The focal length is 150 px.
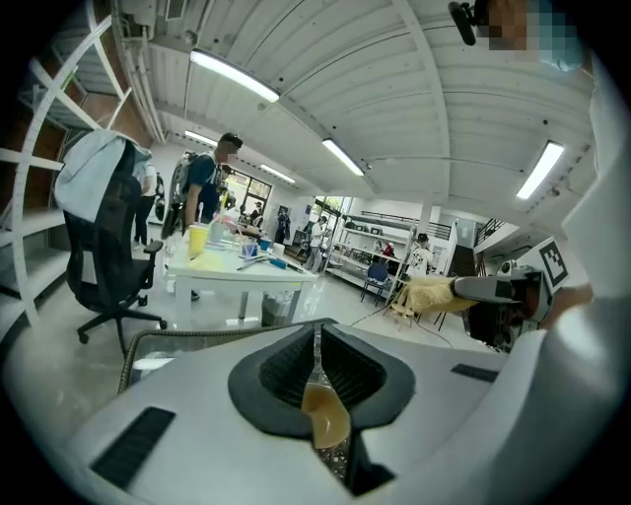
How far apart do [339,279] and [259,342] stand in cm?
401.7

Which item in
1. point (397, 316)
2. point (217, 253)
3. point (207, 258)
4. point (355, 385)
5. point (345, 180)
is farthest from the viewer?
point (345, 180)

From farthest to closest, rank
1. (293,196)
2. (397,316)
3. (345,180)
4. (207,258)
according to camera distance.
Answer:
1. (293,196)
2. (345,180)
3. (397,316)
4. (207,258)

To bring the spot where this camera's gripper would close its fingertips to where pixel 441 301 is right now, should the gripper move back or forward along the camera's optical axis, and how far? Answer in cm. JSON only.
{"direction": "forward", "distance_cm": 3.7}

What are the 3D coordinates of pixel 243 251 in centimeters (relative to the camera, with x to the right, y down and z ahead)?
(-35.1, -0.2, 67.5)

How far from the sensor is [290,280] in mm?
634

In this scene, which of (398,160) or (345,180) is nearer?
(398,160)

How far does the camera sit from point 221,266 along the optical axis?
462 millimetres

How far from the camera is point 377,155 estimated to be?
253.6 centimetres

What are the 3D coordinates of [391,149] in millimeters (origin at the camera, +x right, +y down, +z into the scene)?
(1376, -1845, 2203)

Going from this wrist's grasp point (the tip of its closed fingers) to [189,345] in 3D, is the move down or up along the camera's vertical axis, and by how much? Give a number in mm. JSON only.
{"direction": "down", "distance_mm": 161}

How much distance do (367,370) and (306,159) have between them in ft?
13.851

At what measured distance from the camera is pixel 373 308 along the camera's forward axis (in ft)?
8.421

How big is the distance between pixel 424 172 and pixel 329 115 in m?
2.101

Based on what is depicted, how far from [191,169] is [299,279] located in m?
1.215

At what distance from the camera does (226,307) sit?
1.352m

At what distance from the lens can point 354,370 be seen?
0.067 m

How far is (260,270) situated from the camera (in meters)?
0.573

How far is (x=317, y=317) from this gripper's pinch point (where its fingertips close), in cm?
193.7

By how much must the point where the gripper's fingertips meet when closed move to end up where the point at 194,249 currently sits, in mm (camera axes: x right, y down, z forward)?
(-436, -62, 331)

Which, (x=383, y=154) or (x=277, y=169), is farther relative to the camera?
(x=277, y=169)

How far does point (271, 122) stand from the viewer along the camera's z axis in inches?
90.49

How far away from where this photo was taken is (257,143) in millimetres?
3160

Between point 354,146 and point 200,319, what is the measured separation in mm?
3503

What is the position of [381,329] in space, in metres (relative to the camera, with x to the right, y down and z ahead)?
(0.925, 1.114, 1.862)

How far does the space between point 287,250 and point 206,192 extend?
3.817m
